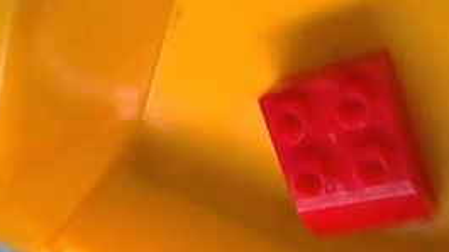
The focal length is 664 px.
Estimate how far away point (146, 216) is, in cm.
20.0
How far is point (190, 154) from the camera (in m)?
0.208
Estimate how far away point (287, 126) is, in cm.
17.1
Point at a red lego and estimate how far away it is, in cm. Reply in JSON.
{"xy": [348, 140], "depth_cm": 16.5}
